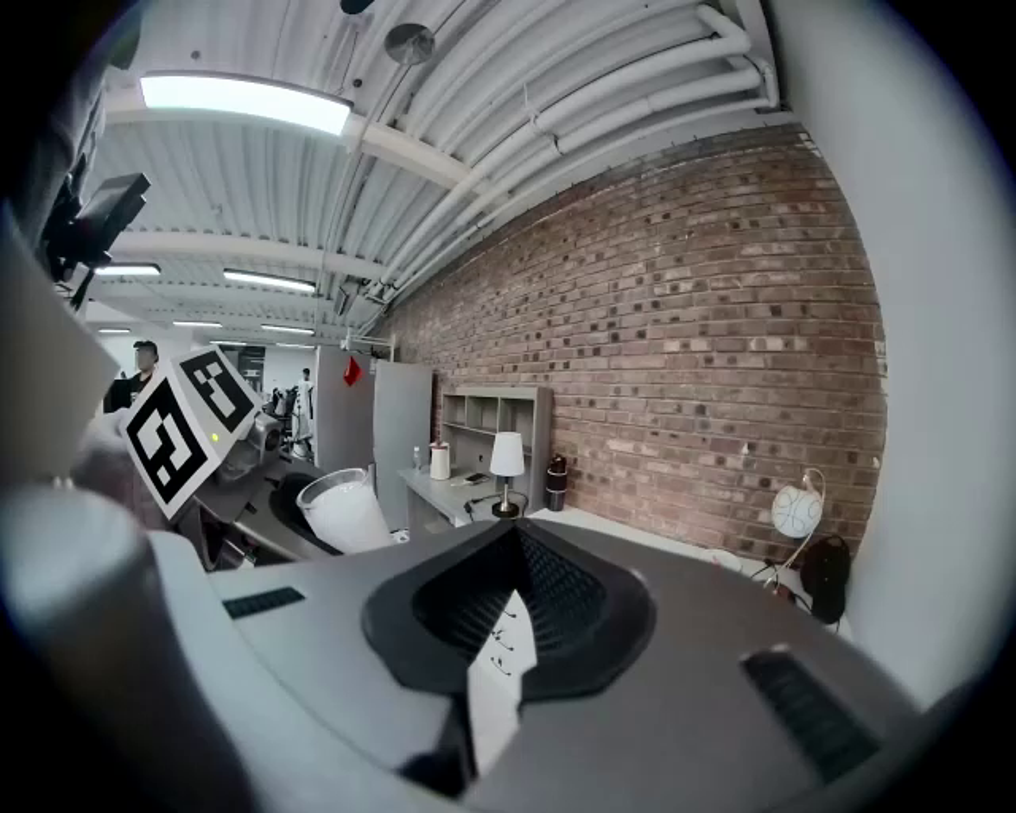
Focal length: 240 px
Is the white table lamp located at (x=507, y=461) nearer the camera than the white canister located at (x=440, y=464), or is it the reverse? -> white table lamp
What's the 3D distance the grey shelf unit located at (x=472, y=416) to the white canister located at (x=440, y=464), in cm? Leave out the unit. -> 35.7
